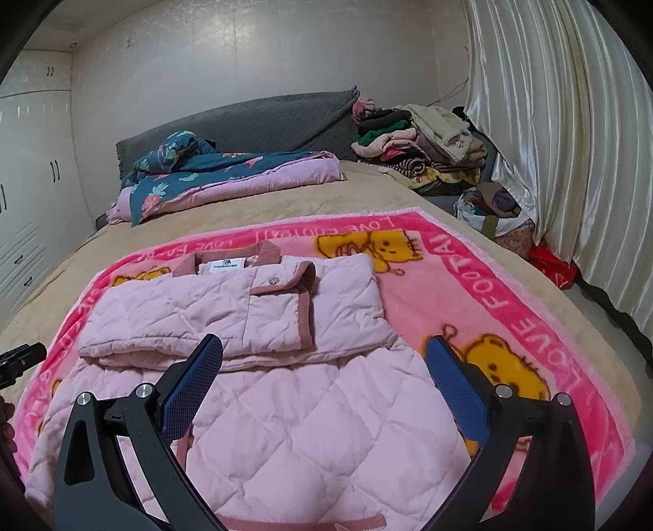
Q: Can the camera see the blanket right now? (yes/no)
A: yes
Q: I need to know which of point 156,199 and point 184,90 is farther from the camera. Use a full sentence.
A: In terms of distance to the camera, between point 156,199 and point 184,90 the larger belongs to point 184,90.
Q: Locate the jacket with one point. It may not be in the frame, in which case answer "absent".
A: 229,314
Q: From this vantage point, how far off is point 414,300, in m? Use a full sentence.
A: In camera coordinates, point 414,300 has a depth of 0.388 meters.
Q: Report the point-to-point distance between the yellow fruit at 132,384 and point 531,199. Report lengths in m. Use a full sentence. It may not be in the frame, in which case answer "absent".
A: absent
